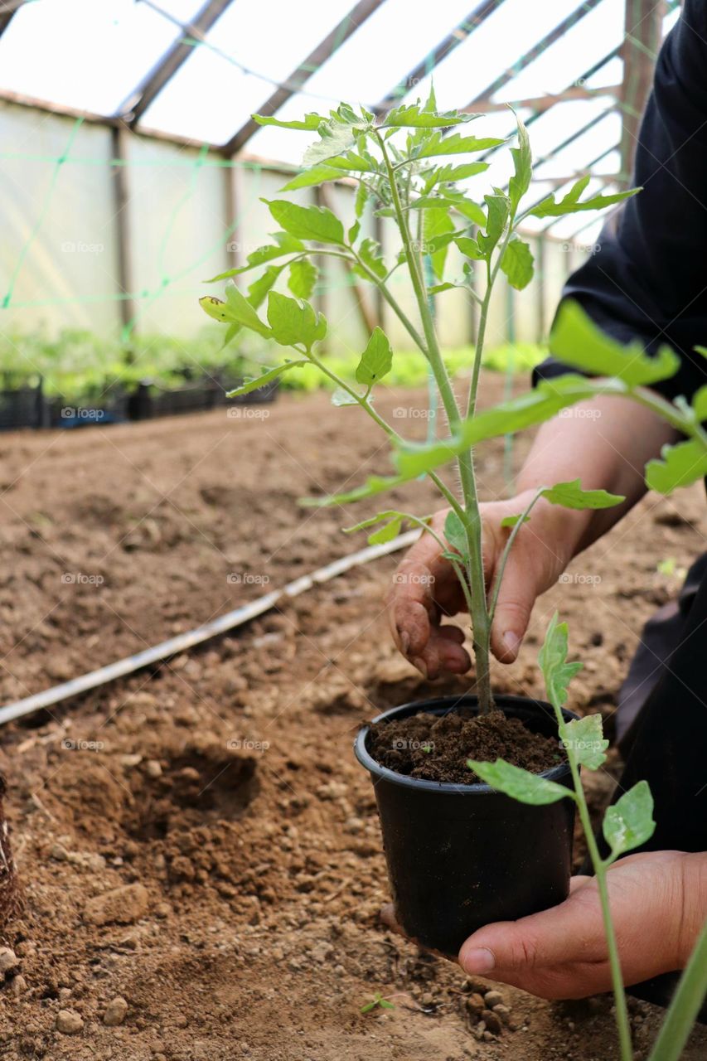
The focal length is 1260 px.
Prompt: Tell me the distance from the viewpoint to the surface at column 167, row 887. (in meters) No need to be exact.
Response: 0.80

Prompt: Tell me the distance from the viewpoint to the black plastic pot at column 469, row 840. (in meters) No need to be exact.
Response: 0.62

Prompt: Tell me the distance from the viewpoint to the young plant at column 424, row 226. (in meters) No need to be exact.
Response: 0.66

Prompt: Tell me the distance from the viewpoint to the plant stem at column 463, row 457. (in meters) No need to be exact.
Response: 0.61

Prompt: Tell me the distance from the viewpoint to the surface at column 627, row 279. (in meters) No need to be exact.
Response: 0.87

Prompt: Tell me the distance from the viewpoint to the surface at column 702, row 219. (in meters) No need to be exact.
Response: 0.84

